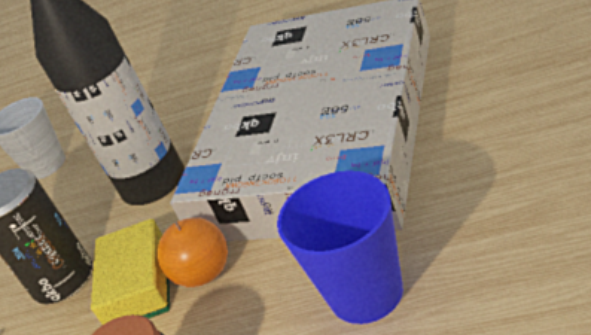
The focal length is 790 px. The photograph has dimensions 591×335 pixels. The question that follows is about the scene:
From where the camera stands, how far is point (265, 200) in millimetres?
686

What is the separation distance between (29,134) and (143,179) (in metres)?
0.175

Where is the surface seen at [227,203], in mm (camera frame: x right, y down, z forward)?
(-61, 31, 699)

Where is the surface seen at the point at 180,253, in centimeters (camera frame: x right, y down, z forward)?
(-9.7, 7.3, 66.6)

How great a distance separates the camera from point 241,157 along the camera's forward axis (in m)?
0.732

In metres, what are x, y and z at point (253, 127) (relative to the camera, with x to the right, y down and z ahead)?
(-0.040, -0.039, 0.762)

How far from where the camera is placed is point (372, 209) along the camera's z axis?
0.613 metres

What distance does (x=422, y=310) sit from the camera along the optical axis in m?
0.607

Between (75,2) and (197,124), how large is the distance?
0.239 m

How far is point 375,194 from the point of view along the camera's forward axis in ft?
1.964

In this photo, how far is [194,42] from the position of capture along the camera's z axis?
3.486 ft

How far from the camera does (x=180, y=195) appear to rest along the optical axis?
2.351ft

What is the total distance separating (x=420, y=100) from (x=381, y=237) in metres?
0.276

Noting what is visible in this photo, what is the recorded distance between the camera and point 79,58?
708 millimetres

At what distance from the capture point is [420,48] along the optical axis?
32.66 inches
